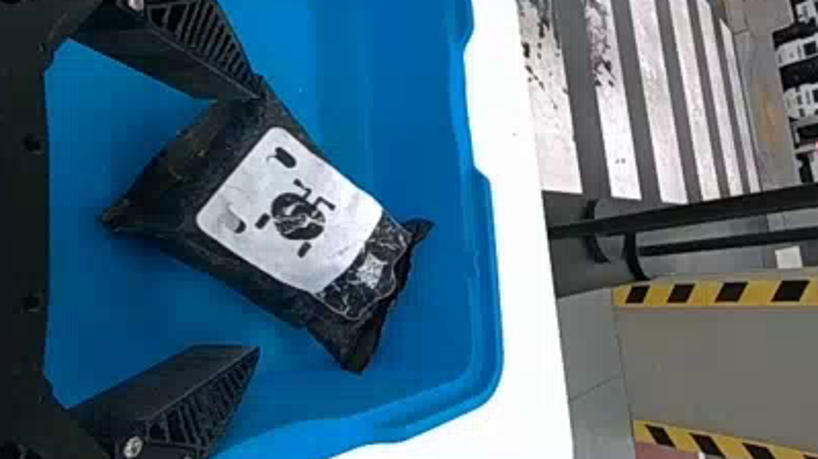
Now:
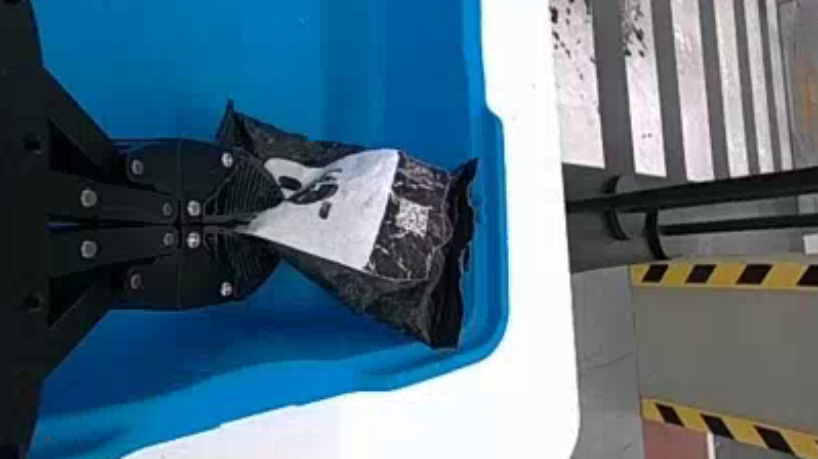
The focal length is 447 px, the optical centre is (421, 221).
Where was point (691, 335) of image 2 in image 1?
[676, 354]
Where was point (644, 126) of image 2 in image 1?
[618, 151]
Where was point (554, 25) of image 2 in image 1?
[527, 60]
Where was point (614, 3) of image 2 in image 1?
[582, 36]
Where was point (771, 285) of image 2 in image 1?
[748, 302]
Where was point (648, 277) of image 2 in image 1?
[631, 299]
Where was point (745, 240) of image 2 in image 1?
[720, 258]
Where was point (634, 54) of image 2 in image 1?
[604, 84]
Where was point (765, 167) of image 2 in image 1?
[734, 185]
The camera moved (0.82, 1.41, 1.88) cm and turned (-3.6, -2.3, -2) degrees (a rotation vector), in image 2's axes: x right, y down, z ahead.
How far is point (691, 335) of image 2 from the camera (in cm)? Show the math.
In image 1: (676, 354)
Lens distortion: small
Corrected for the turn = (676, 354) rotated by (3.6, 2.3, 2) degrees = (691, 336)
Parallax in y = 336 - 335 = 1 px, too small to triangulate
Depth by eye ≈ 191.3 cm
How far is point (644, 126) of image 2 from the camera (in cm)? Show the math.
In image 1: (618, 151)
Lens distortion: small
Corrected for the turn = (618, 151) rotated by (3.6, 2.3, 2) degrees = (645, 128)
Parallax in y = 128 - 126 = 2 px, too small to triangulate
Depth by eye ≈ 239.9 cm
